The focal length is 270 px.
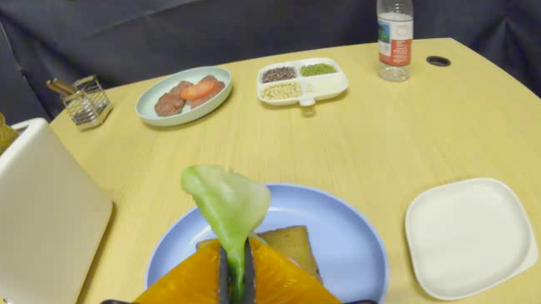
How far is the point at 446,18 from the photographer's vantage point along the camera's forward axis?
63.4 centimetres

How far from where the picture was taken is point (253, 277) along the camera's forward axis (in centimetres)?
10.2

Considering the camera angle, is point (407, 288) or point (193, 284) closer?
point (193, 284)

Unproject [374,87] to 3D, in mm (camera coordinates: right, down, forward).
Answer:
(186, -125, 435)

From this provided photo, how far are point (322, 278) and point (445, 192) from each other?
16.2cm

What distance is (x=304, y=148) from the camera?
35.2 cm

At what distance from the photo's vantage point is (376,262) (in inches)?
7.42

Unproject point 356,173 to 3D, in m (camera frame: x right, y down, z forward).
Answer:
(0.100, 0.030, 0.303)

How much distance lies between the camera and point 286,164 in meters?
0.34

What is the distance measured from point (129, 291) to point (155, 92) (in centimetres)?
46.9

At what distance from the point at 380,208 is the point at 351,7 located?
0.67m

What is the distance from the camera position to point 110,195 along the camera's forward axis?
324 mm

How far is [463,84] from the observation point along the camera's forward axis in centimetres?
39.4

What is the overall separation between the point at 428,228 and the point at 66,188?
1.192 feet

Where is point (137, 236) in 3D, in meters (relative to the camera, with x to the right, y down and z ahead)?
(-0.147, 0.115, 0.264)

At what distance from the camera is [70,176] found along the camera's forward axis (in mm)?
225

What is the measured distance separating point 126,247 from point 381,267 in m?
0.26

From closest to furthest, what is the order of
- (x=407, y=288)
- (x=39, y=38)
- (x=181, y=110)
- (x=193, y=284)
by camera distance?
(x=193, y=284) < (x=407, y=288) < (x=181, y=110) < (x=39, y=38)

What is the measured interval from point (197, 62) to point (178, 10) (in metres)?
0.19

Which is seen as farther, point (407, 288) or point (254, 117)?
point (254, 117)

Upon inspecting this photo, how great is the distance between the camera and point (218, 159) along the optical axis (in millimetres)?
362

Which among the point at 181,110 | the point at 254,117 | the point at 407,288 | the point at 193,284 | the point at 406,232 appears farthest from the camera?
the point at 181,110

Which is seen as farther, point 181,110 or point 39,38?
point 39,38
